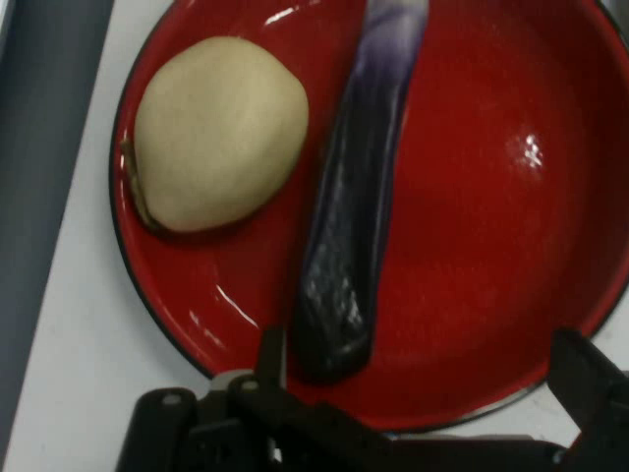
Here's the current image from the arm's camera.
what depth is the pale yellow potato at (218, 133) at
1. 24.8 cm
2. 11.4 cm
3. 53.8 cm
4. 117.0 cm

1

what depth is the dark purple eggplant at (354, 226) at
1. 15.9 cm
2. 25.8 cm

2

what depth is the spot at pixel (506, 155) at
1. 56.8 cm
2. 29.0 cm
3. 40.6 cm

2

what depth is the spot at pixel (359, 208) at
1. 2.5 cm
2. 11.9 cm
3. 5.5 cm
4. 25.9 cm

4

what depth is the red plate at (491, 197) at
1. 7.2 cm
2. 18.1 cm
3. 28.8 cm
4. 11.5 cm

3

